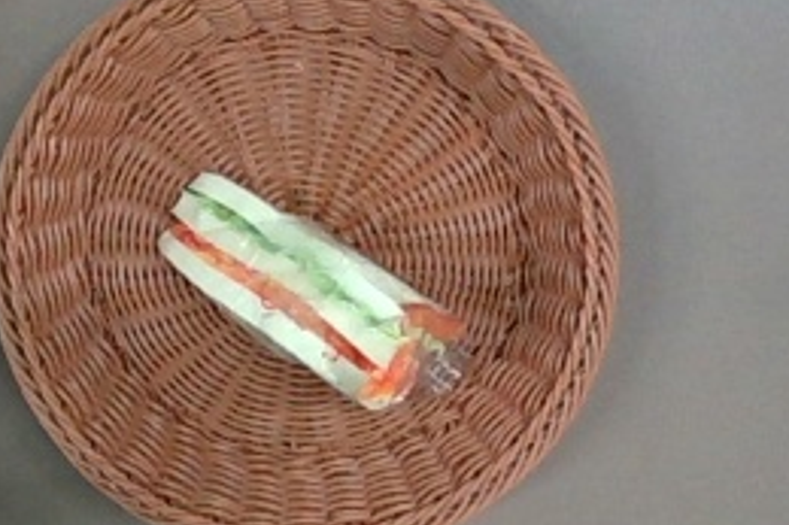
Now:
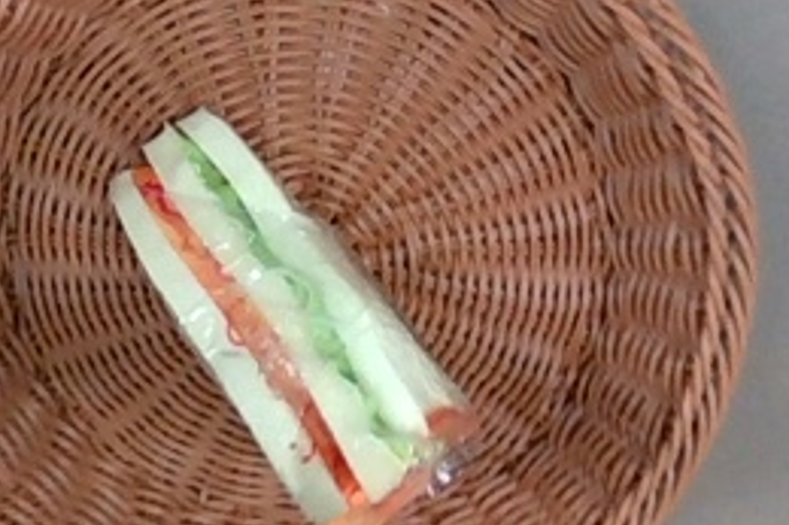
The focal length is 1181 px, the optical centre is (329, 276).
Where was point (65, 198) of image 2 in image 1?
[131, 266]
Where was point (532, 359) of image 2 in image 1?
[485, 269]
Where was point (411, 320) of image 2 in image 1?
[390, 267]
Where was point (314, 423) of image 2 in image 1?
[333, 337]
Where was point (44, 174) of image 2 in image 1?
[112, 254]
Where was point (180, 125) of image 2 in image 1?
[191, 187]
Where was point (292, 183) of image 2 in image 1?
[279, 201]
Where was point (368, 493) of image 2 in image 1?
[380, 366]
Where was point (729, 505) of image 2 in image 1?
[670, 329]
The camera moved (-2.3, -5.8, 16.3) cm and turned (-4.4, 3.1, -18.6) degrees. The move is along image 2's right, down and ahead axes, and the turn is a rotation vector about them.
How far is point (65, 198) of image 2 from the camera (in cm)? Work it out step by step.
Same point in image 1: (131, 266)
Lens distortion: small
Without the rotation = (131, 266) rotated by (4.4, -3.1, 18.6) degrees = (93, 102)
Parallax in y = 102 − 198 = -96 px
Pixels from centre = 102 − 276 = -174 px
Depth = (focal length × move down − pixels from centre × move ahead) ÷ parallax = (1181 × (-5.8) − (-174) × 16.3) ÷ (-96) = (-6849.8 − (-2836.2)) ÷ (-96) = -4013.6 ÷ (-96) = 41.8 cm
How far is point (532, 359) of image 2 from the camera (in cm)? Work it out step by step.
Same point in image 1: (485, 269)
Lens distortion: small
Without the rotation = (485, 269) rotated by (4.4, -3.1, 18.6) degrees = (430, 220)
Parallax in y = 220 − 359 = -139 px
Pixels from centre = 220 − 276 = -56 px
Depth = (focal length × move down − pixels from centre × move ahead) ÷ parallax = (1181 × (-5.8) − (-56) × 16.3) ÷ (-139) = (-6849.8 − (-912.8)) ÷ (-139) = -5937 ÷ (-139) = 42.7 cm
